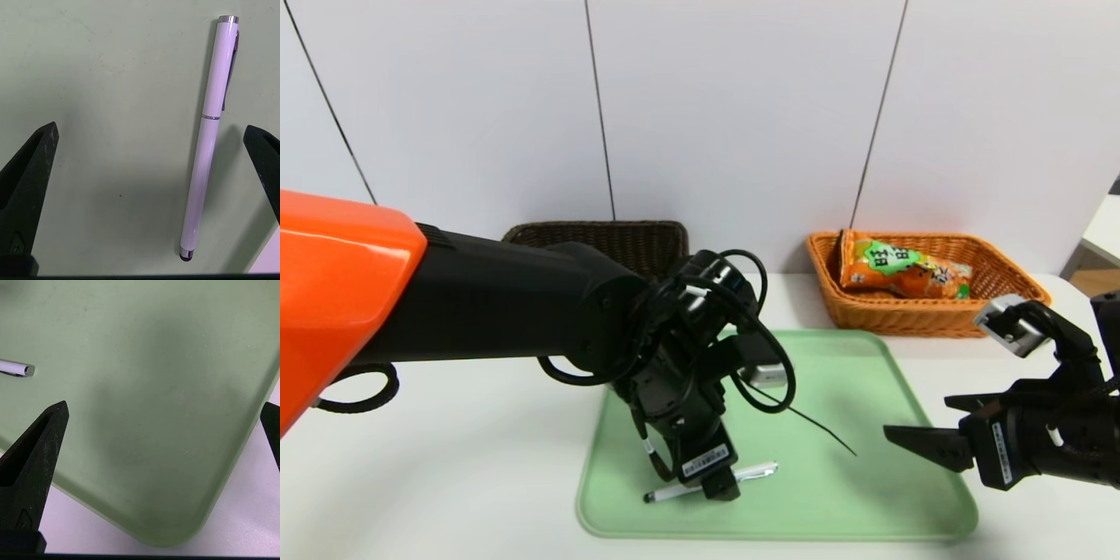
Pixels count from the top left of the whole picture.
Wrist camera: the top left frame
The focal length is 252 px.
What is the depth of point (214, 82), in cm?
12.0
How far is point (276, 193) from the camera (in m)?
0.10
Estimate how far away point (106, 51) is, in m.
0.13
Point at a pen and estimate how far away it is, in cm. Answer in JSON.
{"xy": [210, 132], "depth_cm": 12.7}
